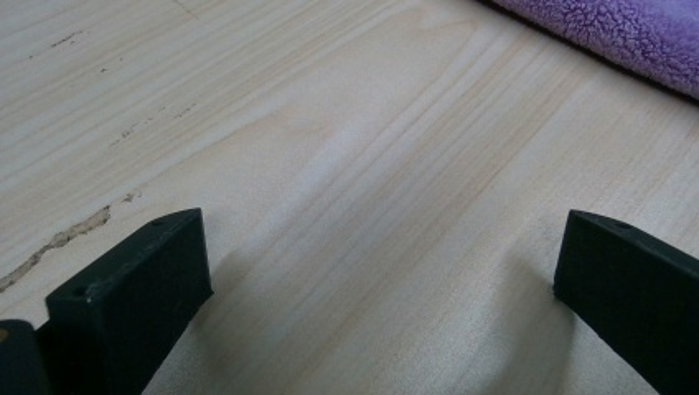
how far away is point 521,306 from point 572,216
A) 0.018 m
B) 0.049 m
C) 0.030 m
C) 0.030 m
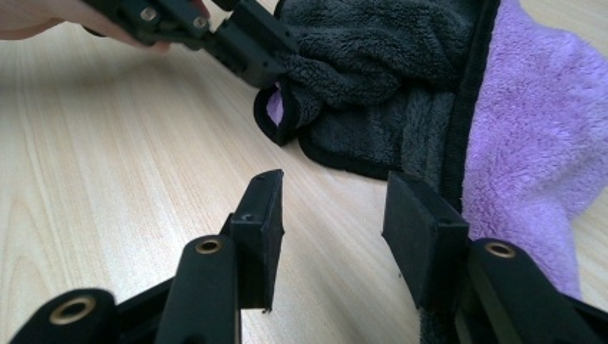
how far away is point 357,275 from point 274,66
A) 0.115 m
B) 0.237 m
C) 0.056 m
A) 0.115 m
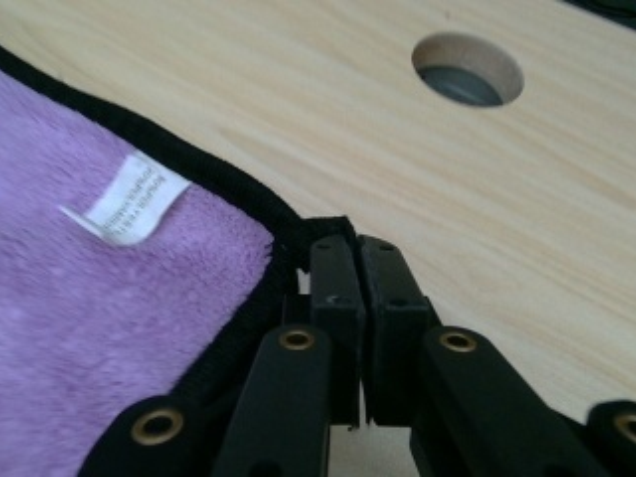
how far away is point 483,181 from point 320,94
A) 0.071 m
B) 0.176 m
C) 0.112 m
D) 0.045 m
A) 0.071 m
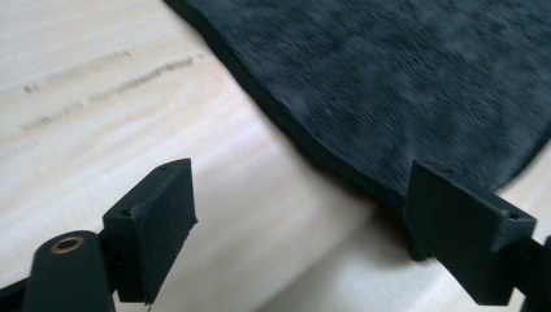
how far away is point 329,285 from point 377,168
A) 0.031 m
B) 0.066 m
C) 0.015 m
B) 0.066 m
